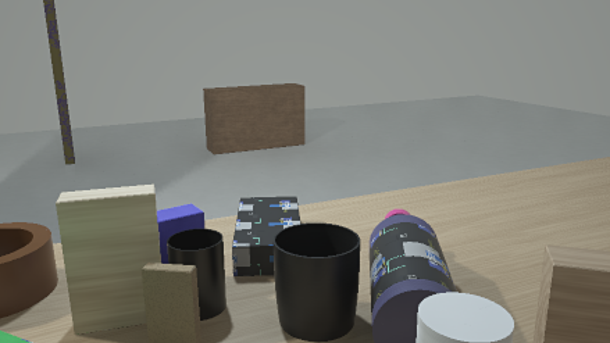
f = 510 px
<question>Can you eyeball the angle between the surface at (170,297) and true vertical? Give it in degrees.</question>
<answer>0</answer>
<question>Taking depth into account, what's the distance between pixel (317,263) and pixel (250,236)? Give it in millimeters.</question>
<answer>148</answer>
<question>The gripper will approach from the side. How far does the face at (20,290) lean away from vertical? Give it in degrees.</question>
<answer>0</answer>
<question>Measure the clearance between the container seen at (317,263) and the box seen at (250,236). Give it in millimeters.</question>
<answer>45</answer>
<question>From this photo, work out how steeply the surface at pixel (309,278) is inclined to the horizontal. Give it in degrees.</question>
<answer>89</answer>
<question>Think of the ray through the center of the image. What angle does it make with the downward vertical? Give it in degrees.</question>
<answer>74</answer>
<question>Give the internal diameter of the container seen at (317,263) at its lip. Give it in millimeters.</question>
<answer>65</answer>
